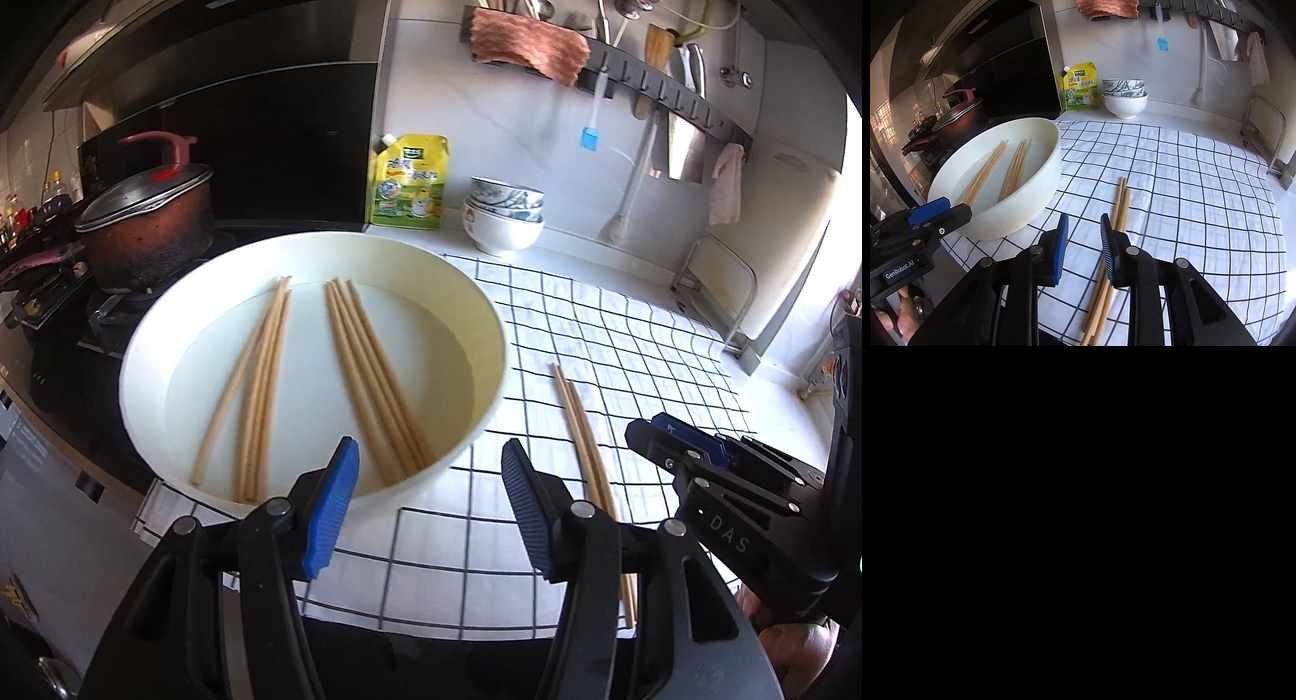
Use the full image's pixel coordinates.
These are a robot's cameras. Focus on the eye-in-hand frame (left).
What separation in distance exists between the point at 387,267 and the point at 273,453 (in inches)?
8.51

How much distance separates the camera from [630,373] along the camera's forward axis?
0.347 meters

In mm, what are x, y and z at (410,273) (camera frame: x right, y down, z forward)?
(-20, -88, 323)

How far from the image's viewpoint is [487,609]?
158mm

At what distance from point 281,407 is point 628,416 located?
323 mm

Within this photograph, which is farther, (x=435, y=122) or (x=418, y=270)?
(x=435, y=122)

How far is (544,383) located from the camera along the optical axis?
1.019 feet

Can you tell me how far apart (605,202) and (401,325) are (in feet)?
1.625

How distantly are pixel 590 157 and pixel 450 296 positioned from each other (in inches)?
17.36

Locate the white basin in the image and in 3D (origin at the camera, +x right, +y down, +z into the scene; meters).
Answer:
(498, 345), at (0.048, -0.011, 0.228)

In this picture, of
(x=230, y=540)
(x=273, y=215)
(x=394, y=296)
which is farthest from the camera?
(x=273, y=215)

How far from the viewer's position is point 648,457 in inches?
5.49

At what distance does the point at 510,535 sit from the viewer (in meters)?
0.198

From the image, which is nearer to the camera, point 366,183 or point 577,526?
point 577,526

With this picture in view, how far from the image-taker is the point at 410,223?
21.51 inches

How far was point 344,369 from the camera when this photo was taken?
25.7 cm

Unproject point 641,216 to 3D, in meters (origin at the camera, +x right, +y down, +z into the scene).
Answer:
(0.419, -0.287, 0.510)

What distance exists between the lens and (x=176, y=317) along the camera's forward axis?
227 mm
